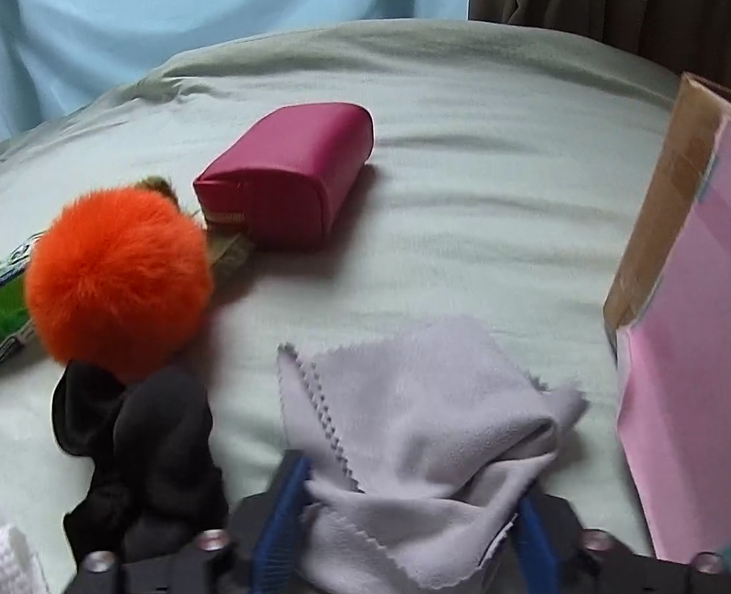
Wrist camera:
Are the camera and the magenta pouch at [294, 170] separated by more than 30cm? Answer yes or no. No.
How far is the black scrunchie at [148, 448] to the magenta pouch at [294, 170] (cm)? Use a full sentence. The Euclidean distance from the black scrunchie at [148, 448] to the magenta pouch at [294, 170] measures 11.9cm.
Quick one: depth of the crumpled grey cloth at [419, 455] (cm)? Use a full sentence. Seen from the camera, the crumpled grey cloth at [419, 455] lies at a depth of 10.6cm.
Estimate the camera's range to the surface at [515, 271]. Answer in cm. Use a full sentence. The surface at [515, 271] is at a depth of 16.9cm.
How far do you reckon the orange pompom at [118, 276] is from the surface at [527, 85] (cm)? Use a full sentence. The orange pompom at [118, 276] and the surface at [527, 85] are 40.5cm apart.
